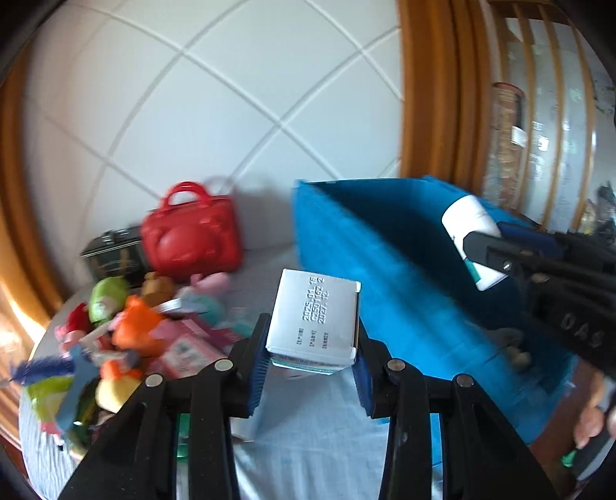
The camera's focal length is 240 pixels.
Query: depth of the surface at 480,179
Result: 75.6 centimetres
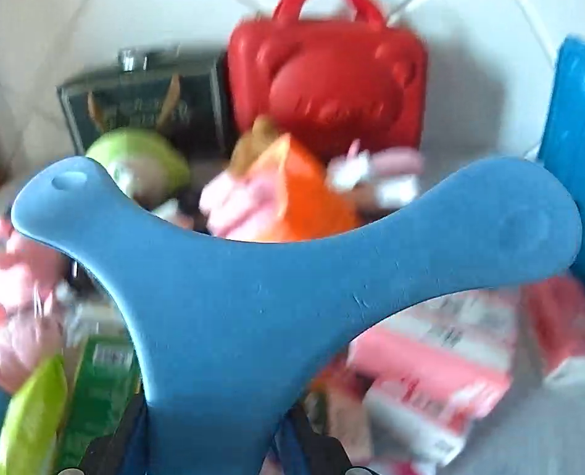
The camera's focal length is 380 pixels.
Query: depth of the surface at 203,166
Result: 59.3 centimetres
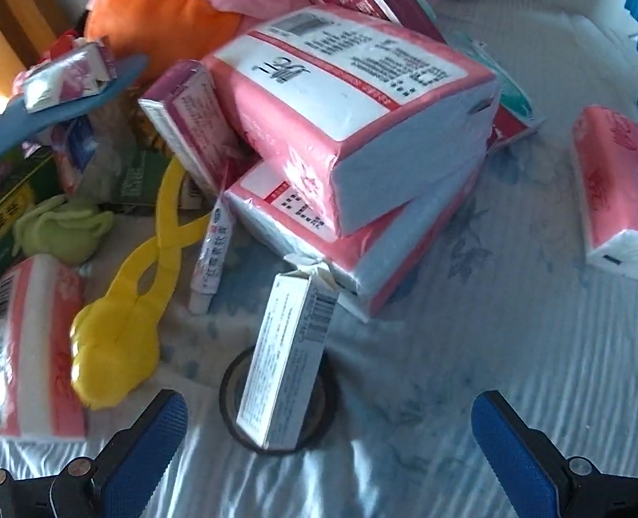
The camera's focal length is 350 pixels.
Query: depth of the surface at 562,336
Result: 15.1 centimetres
